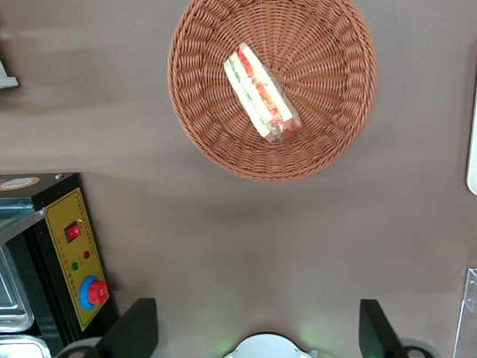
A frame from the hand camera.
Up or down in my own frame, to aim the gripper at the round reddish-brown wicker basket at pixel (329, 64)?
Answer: up
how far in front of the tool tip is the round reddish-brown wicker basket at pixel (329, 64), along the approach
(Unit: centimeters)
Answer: about 38.3 cm
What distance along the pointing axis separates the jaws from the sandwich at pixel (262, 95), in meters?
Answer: about 0.310 m
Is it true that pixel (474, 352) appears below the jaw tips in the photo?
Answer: yes
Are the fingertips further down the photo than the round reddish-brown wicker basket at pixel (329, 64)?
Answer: yes
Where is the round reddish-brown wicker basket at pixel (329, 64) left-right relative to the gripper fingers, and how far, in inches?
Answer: right: 3.1 in
